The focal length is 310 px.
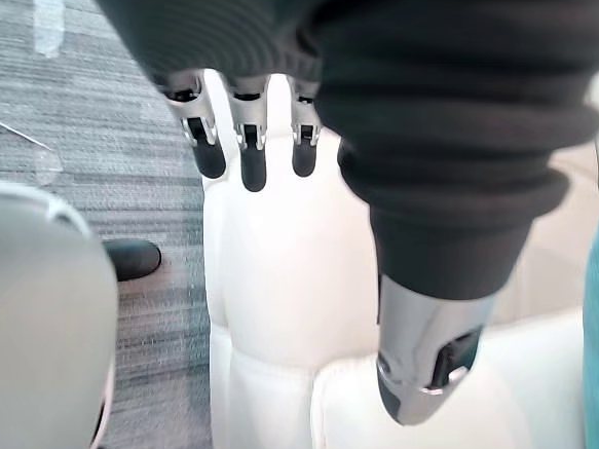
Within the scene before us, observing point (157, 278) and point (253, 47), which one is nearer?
point (253, 47)

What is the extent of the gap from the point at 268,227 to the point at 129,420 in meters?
0.48

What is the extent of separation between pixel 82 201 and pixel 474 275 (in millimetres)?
632

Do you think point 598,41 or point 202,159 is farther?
point 202,159

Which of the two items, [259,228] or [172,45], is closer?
[172,45]

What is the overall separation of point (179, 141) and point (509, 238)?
0.64 m

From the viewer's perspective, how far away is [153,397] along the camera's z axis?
0.53m

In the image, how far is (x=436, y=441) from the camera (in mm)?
201

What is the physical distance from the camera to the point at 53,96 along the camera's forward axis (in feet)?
1.83

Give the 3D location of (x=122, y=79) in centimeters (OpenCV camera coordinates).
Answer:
(-32.8, -26.8, 60.0)

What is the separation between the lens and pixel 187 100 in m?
0.12

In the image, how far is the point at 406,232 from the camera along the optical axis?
0.203 feet

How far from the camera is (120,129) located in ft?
1.91

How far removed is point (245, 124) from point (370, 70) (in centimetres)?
10.6

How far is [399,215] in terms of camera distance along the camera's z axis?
0.06 m

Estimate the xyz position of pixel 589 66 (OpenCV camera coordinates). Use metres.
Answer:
(0.043, -0.023, 0.046)

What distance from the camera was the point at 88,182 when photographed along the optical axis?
0.55 m

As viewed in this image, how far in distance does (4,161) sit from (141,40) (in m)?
0.63

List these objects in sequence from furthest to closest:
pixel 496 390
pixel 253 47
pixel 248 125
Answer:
pixel 496 390, pixel 248 125, pixel 253 47

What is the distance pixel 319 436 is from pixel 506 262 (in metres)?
0.23

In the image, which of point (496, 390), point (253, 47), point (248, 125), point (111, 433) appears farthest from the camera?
point (111, 433)

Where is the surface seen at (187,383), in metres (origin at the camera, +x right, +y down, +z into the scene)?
(-0.204, 0.290, 0.556)

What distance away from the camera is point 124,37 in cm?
7.5
